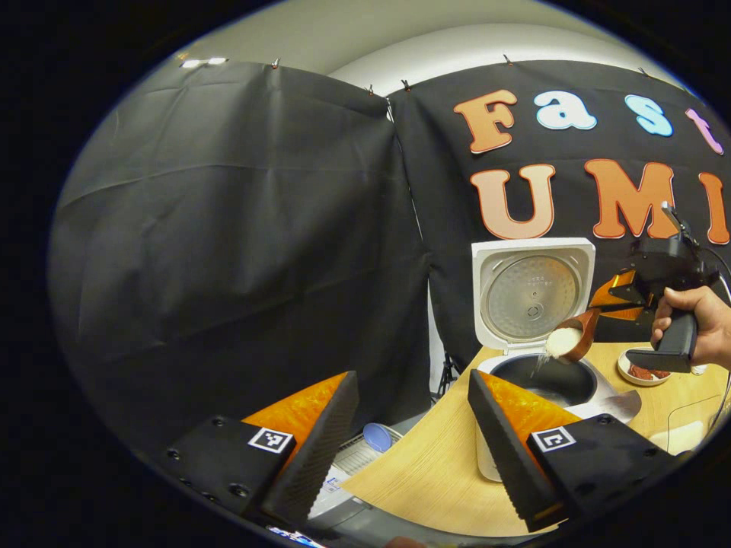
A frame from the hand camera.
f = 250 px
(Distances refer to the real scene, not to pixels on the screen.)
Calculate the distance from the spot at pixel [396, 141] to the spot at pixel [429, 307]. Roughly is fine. About 943 millimeters apart.
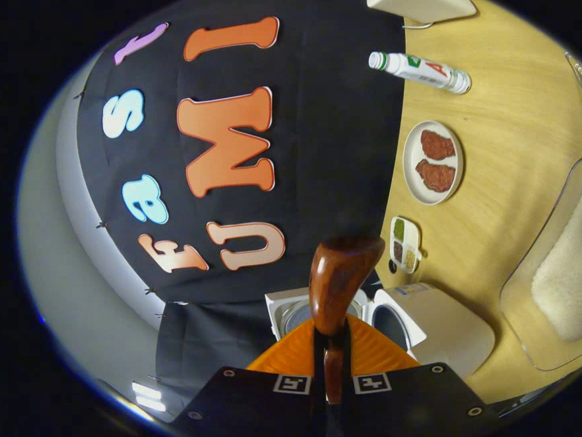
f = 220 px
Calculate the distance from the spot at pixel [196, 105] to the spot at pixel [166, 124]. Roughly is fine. About 132 millimeters apart.
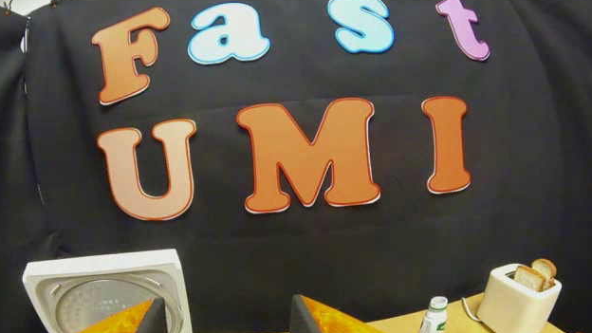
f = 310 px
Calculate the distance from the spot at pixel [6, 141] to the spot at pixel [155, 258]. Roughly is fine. About 809 millimeters apart.
